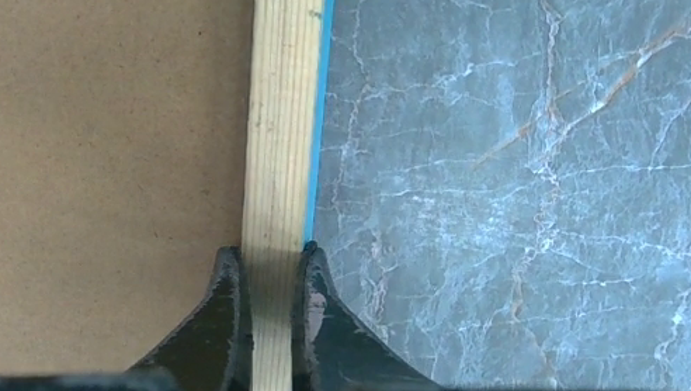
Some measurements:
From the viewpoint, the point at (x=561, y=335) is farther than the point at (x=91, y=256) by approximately 38 mm.
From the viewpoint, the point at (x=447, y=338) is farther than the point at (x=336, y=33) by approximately 35 mm.
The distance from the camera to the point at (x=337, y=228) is 198 mm.
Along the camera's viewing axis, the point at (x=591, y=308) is 212 mm out.
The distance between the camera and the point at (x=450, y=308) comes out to 209 mm.
